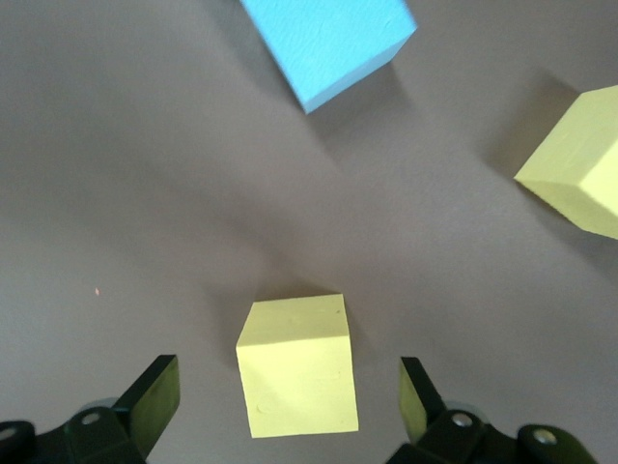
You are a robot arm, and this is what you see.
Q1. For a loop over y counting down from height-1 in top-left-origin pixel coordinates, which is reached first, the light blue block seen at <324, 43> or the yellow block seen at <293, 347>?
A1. the yellow block

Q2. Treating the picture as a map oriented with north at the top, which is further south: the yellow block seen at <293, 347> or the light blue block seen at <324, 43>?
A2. the yellow block

